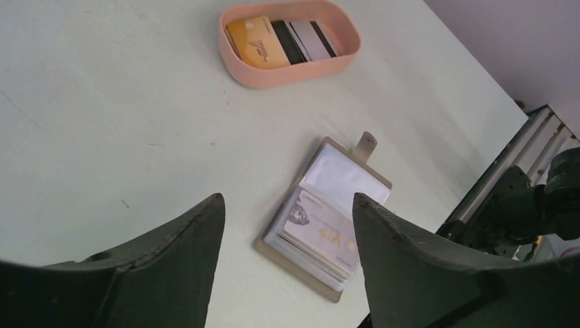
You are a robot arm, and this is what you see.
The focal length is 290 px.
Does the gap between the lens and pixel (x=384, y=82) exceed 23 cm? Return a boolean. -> true
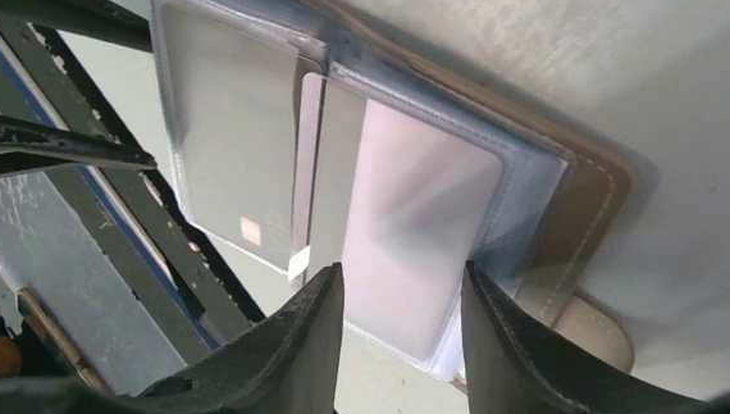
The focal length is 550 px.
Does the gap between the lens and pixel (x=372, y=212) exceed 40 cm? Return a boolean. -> false
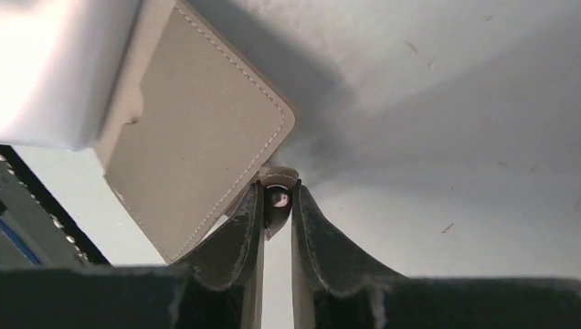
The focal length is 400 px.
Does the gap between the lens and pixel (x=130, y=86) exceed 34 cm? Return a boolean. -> false
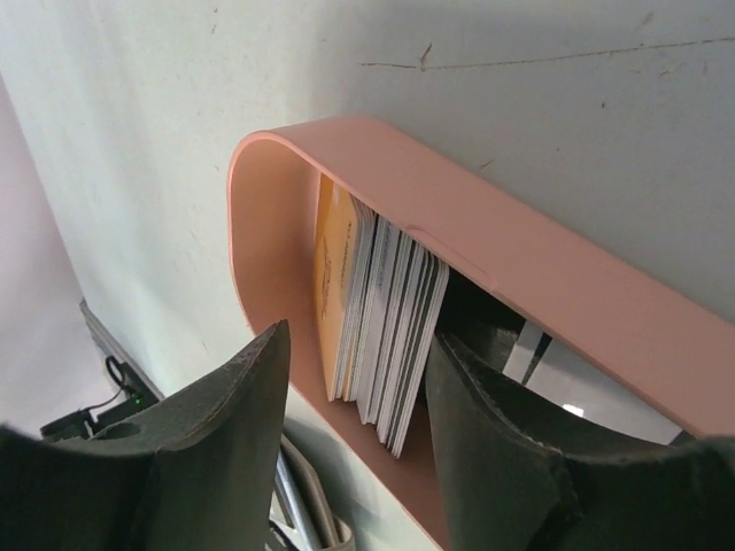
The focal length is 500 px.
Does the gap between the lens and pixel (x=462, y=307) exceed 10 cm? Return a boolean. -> true
